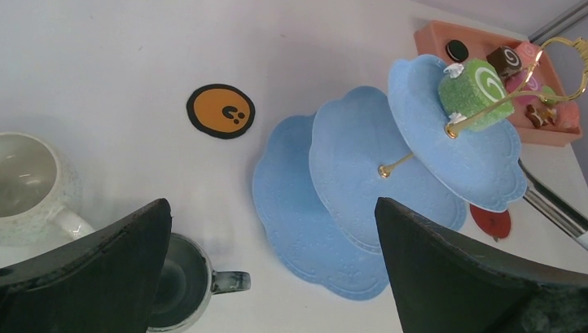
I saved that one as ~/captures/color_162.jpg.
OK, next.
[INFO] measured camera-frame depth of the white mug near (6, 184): 32.2 centimetres
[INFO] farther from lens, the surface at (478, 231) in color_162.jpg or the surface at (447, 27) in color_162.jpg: the surface at (447, 27) in color_162.jpg
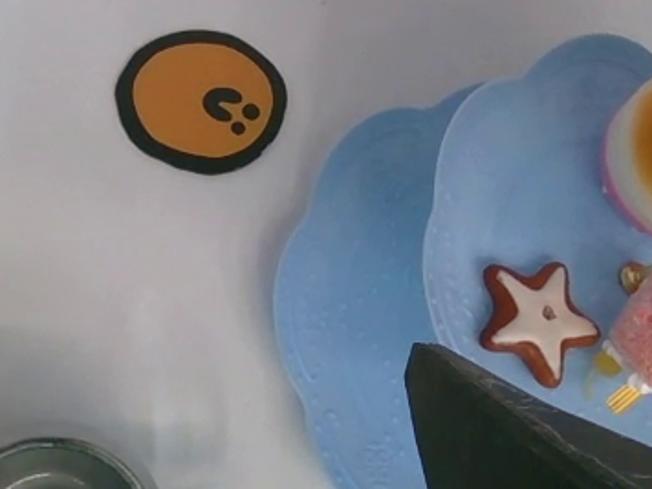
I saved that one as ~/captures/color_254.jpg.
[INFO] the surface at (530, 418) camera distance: 10.9 centimetres
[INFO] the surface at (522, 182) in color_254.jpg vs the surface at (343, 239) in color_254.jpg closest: the surface at (522, 182) in color_254.jpg
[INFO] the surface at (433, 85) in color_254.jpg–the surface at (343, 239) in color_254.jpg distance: 11.6 centimetres
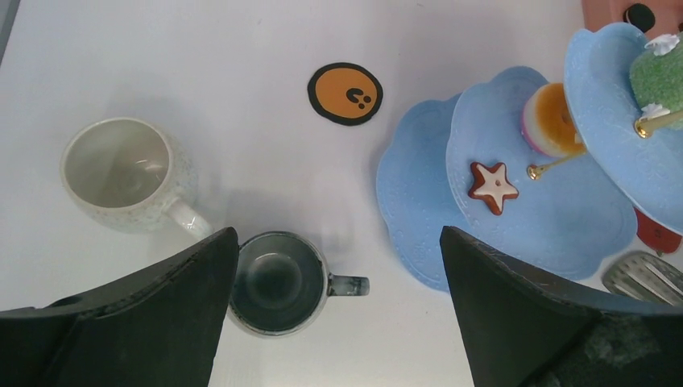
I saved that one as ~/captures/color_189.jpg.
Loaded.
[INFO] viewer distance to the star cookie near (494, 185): 29.9 centimetres
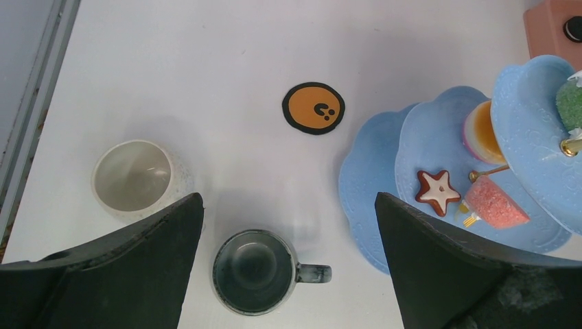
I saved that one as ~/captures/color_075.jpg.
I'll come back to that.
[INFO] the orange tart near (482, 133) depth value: 29.8 centimetres
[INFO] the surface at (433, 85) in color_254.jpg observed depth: 46.4 centimetres
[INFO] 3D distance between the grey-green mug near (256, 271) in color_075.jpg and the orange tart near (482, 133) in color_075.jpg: 29.1 centimetres
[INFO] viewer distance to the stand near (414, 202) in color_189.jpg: 38.9 centimetres
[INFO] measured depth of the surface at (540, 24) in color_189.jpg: 51.3 centimetres
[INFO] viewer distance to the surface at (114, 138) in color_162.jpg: 39.3 centimetres
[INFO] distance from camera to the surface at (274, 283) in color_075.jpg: 33.4 centimetres
